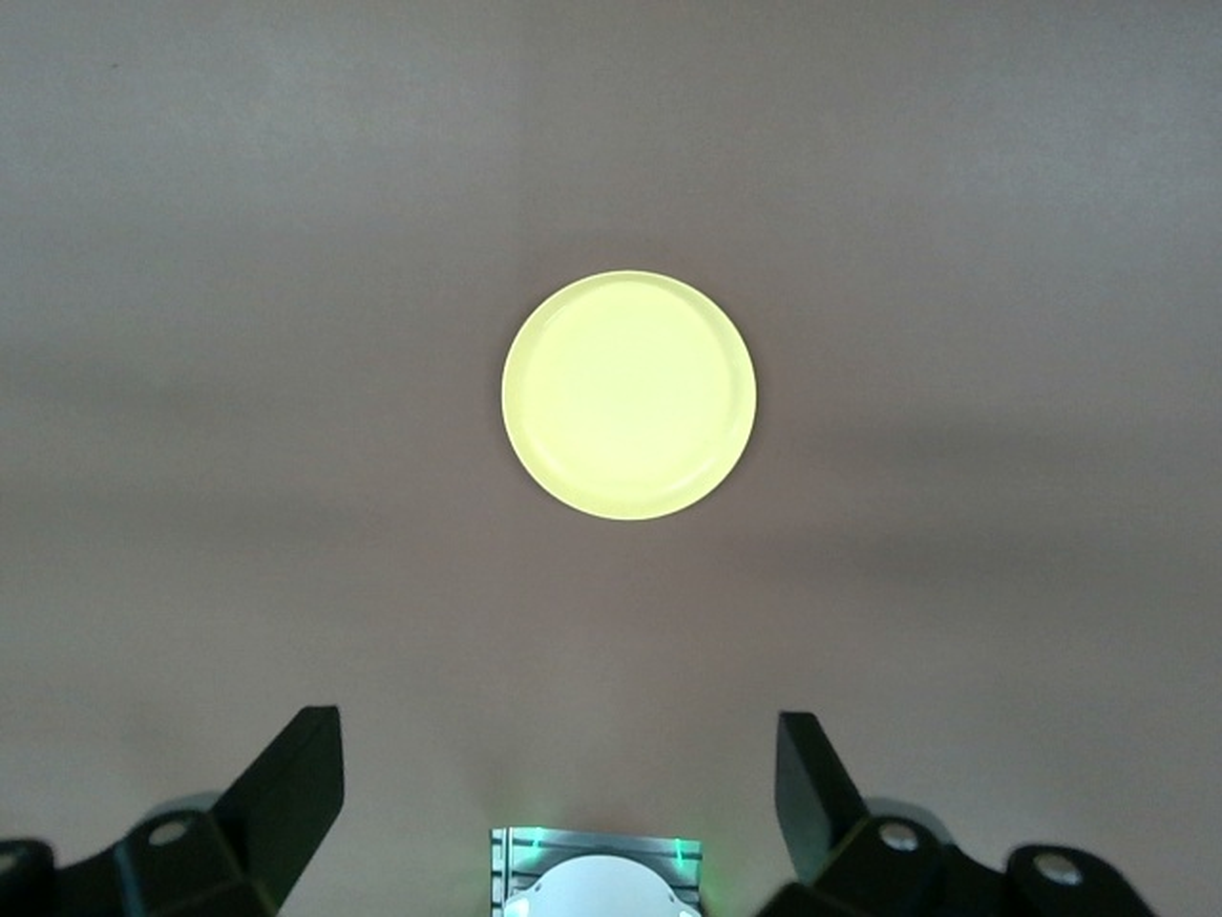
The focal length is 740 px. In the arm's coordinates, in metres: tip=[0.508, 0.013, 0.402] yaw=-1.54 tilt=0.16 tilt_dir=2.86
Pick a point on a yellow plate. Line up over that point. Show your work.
Yellow plate: at (631, 377)
Spot straight below the gripper: (623, 395)
Gap right in the picture ≈ 0.006 m
Gap up in the picture ≈ 0.013 m
Picture right, in the arm's axes = (cos(yaw), sin(yaw)) = (cos(-1.54), sin(-1.54)) = (0.031, -1.000)
Picture up, in the arm's axes = (-sin(yaw), cos(yaw)) = (1.000, 0.031)
Move = gap right * picture right + gap up * picture up = 0.006 * (0.031, -1.000) + 0.013 * (1.000, 0.031) = (0.013, -0.006) m
New position = tip + move = (0.508, 0.013) + (0.013, -0.006) = (0.521, 0.007) m
Distance to move = sqrt(0.013^2 + (-0.006)^2) = 0.014 m
Lined up to begin with (within 0.02 m)? 0.014 < 0.02, so yes
